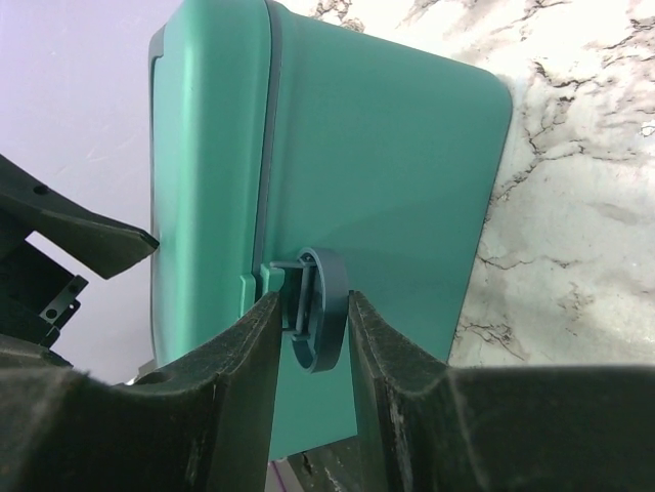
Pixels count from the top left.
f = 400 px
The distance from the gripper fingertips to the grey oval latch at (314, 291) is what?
About 4 mm
